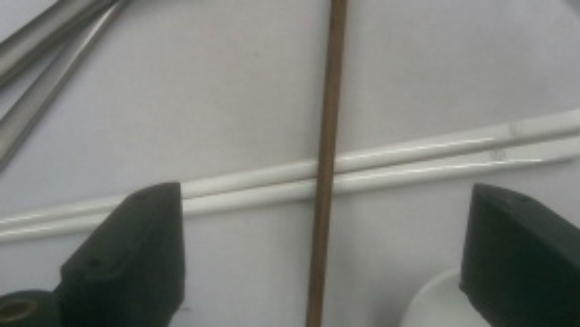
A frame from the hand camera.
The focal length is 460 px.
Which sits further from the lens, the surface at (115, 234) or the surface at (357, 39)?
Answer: The surface at (357, 39).
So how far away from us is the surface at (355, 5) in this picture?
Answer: 19 centimetres.
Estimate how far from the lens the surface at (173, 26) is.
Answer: 18 centimetres.
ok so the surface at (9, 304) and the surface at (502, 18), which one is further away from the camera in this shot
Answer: The surface at (502, 18).
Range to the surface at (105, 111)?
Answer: 18 centimetres.
